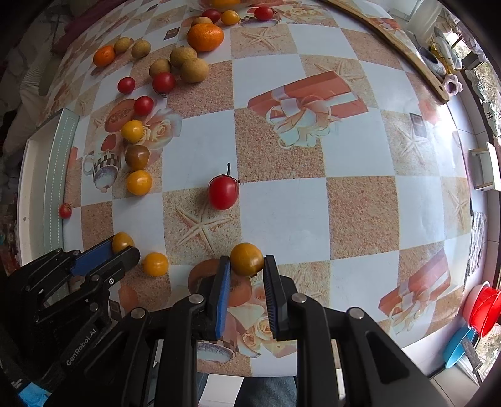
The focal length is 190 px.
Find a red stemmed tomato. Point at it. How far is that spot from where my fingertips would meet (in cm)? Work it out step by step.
Where the fingertips would meet: pixel (247, 266), depth ~ 12.9 cm
Red stemmed tomato: pixel (223, 187), depth ~ 12.4 cm
Forward = object depth - fingertip depth = 12.4 - 12.9 = -0.5 cm
Right of the fingertips ~ -1.6 cm
Down from the fingertips ~ -5.4 cm
Total distance = sqrt(forward**2 + right**2 + down**2) = sqrt((-0.5)**2 + (-1.6)**2 + (-5.4)**2) = 5.7 cm
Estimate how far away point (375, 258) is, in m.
0.125
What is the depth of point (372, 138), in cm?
12.6
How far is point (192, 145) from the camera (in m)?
0.147
